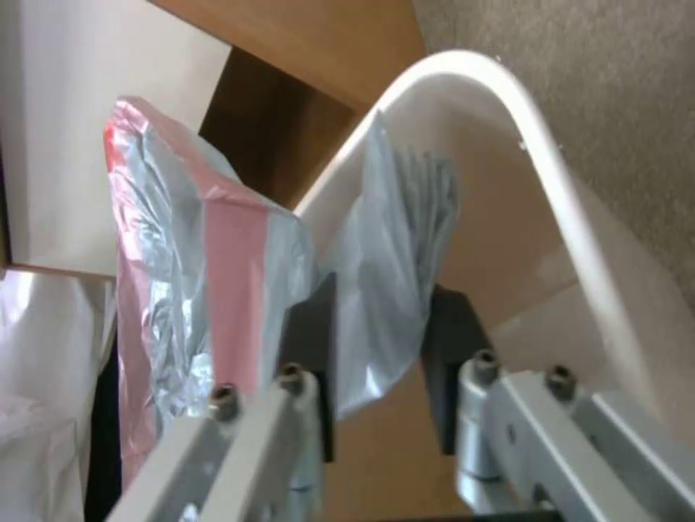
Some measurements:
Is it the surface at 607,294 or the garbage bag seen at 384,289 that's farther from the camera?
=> garbage bag seen at 384,289
